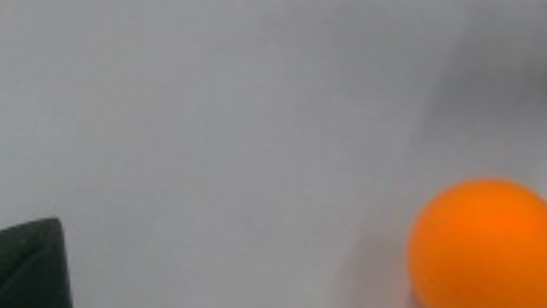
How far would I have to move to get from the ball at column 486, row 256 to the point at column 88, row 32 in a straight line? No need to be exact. 0.19 m
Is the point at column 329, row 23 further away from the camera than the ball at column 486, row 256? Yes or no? yes
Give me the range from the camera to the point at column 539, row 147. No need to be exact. 0.23 m
